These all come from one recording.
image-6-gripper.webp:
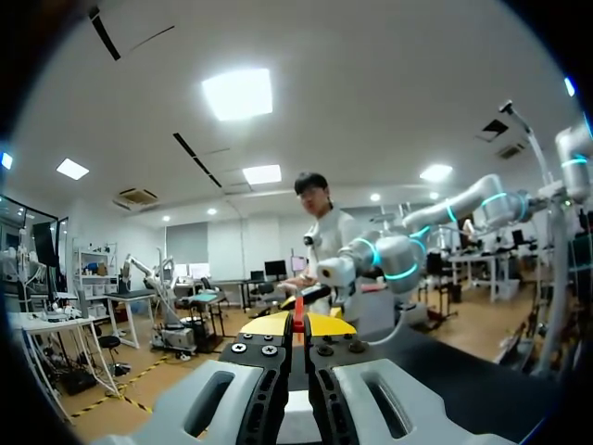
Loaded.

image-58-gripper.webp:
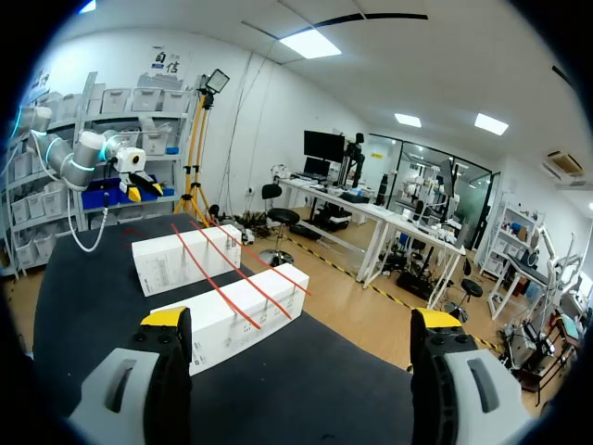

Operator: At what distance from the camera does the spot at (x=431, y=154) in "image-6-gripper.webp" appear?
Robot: about 9.1 ft
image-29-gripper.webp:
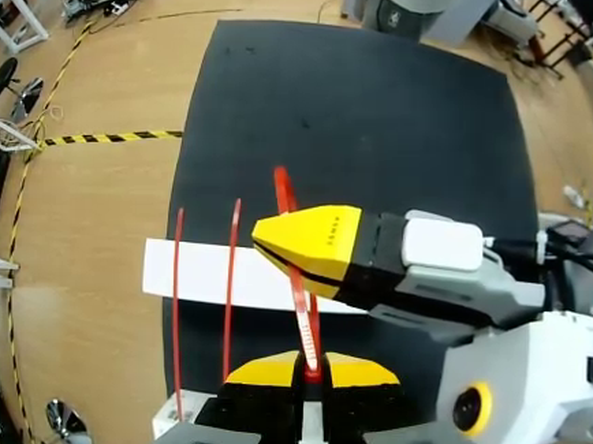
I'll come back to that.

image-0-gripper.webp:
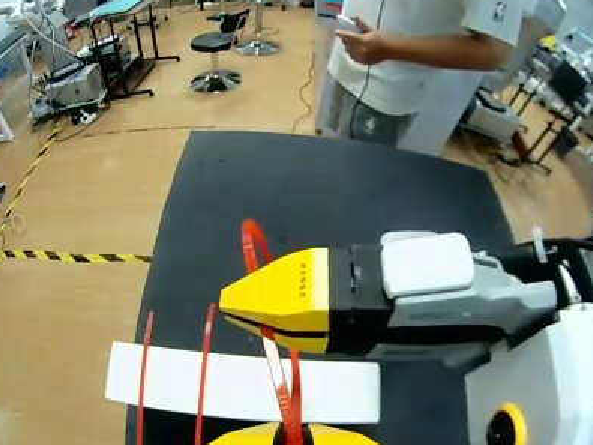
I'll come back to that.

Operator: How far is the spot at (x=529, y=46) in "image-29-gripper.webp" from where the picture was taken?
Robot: about 5.1 ft
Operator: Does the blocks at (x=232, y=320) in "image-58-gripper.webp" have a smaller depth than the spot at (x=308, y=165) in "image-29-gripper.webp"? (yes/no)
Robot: yes
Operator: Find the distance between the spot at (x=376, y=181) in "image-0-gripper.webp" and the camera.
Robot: about 2.0 ft
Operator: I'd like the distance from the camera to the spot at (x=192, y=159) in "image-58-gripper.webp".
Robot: about 6.8 ft
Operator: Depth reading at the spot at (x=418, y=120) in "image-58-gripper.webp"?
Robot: about 10.7 ft
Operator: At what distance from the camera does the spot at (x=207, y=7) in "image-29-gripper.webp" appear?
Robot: about 4.6 ft
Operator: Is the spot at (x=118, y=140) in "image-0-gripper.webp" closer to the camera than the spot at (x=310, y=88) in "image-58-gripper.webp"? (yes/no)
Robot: yes
